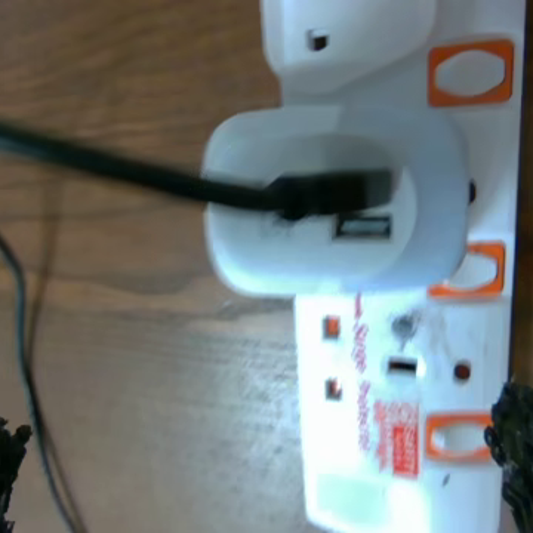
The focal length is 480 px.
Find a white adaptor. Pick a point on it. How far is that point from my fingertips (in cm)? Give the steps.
Where the fingertips would meet: pixel (231, 440), depth ≈ 9.5 cm
White adaptor: pixel (387, 249), depth ≈ 11.3 cm
Ahead = object depth − fingertip depth = 11.3 − 9.5 = 1.8 cm
Right of the fingertips ≈ 3.7 cm
Down from the fingertips ≈ -3.8 cm
Total distance = √(ahead² + right² + down²) = √(1.8² + 3.7² + (-3.8)²) = 5.6 cm
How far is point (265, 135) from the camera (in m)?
0.119
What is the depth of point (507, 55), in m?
0.124
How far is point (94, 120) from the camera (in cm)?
21.2
